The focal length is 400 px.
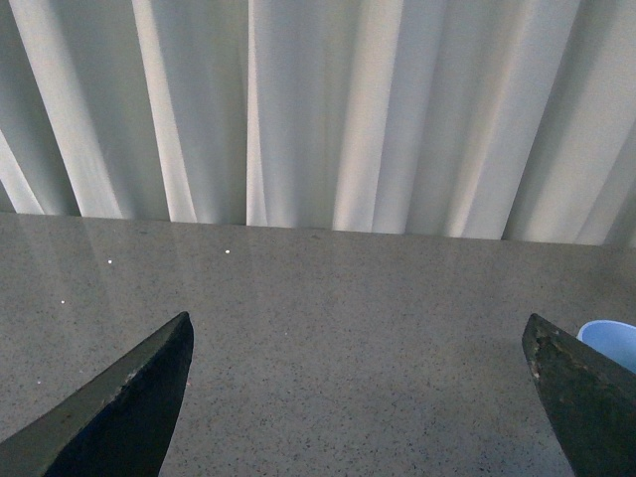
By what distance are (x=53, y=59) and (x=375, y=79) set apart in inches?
17.19

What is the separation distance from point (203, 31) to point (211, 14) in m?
0.024

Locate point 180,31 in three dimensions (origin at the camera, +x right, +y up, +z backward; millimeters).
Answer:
(-179, 278, -514)

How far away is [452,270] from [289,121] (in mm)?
326

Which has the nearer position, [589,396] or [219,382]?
[589,396]

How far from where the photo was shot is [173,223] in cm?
68.8

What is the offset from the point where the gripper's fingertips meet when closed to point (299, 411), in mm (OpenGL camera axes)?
(-26, -139, -277)

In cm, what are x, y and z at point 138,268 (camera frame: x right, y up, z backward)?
(-25.8, -3.6, -57.0)

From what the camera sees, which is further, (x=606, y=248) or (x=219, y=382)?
(x=606, y=248)

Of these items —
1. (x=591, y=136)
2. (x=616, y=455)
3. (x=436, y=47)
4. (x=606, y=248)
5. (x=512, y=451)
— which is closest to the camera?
(x=616, y=455)

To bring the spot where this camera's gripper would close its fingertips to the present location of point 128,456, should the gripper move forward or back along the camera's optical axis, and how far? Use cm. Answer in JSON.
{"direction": "back", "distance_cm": 3.0}

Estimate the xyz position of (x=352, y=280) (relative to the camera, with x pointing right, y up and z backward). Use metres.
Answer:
(0.049, -0.052, -0.561)

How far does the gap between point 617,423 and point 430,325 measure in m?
0.427

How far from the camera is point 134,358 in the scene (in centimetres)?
7.9

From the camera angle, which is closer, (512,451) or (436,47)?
(512,451)

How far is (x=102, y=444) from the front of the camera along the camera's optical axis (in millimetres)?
64

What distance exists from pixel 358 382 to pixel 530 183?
0.443 metres

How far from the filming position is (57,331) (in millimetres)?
459

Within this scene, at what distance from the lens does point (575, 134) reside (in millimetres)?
564

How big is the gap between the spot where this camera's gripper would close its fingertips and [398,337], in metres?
0.386

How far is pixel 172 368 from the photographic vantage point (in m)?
0.086

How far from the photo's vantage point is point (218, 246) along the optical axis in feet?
2.052

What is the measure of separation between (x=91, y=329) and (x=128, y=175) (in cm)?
30.5

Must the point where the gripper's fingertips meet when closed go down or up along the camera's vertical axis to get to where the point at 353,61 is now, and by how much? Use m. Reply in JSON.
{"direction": "up", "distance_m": 0.273}

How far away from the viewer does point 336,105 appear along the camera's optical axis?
0.590 metres

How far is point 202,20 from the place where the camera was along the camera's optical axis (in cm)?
52.5

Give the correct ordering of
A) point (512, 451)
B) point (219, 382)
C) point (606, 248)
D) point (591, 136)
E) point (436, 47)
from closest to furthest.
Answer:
point (512, 451) < point (219, 382) < point (436, 47) < point (591, 136) < point (606, 248)
